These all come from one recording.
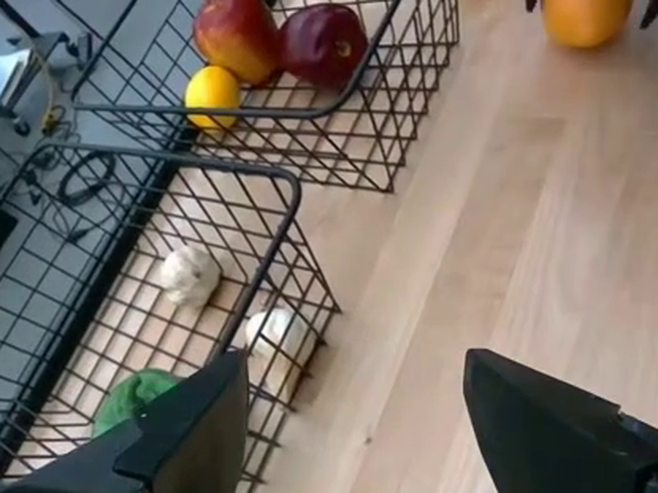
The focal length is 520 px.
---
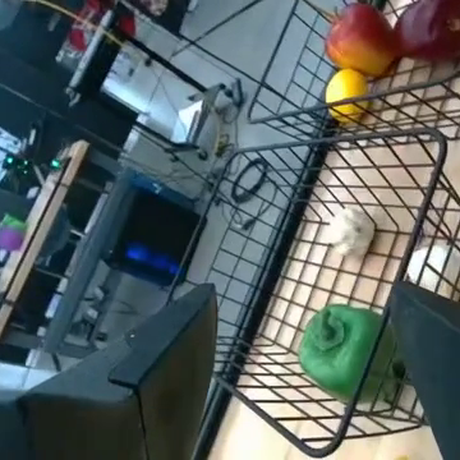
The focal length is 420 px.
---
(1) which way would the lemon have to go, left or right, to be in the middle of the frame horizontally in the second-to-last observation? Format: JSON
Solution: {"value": "right"}
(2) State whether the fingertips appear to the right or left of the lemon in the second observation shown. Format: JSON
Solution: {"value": "left"}
